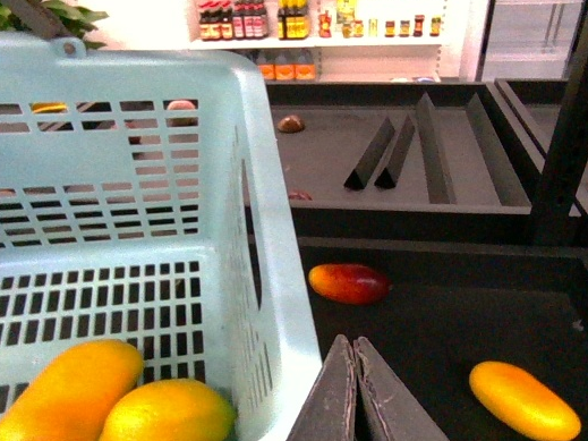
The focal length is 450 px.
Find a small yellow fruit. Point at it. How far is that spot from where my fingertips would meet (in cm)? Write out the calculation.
Where the fingertips would meet: pixel (349, 353), depth ≈ 10.0 cm
Small yellow fruit: pixel (167, 418), depth ≈ 29.0 cm
Ahead = object depth - fingertip depth = 29.0 - 10.0 = 19.0 cm
Right of the fingertips ≈ -10.3 cm
Down from the fingertips ≈ 8.6 cm
Total distance = √(ahead² + right² + down²) = √(19.0² + (-10.3)² + 8.6²) = 23.3 cm
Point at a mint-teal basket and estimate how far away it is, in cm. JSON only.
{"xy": [99, 211], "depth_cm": 41.1}
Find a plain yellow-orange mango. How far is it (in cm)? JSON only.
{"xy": [48, 432], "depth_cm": 28.6}
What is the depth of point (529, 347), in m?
0.64
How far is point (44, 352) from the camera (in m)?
0.38
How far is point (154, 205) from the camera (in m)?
0.41
